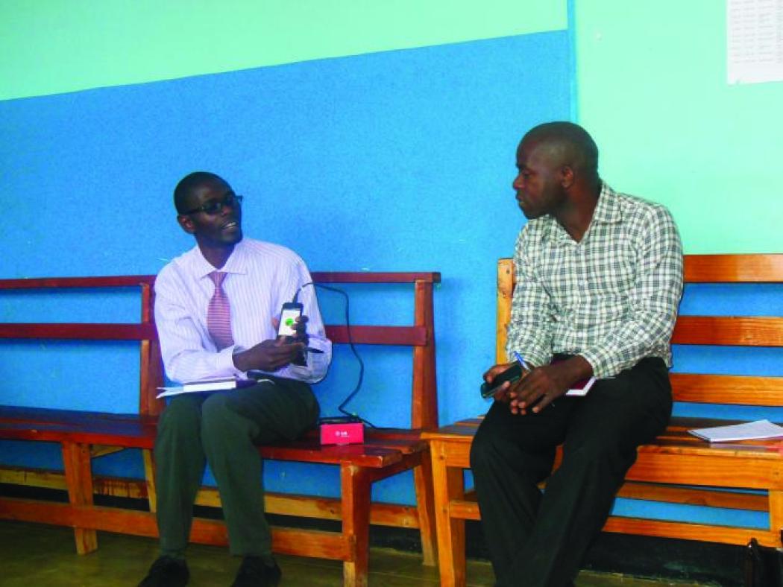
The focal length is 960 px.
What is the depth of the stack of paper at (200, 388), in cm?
297.9
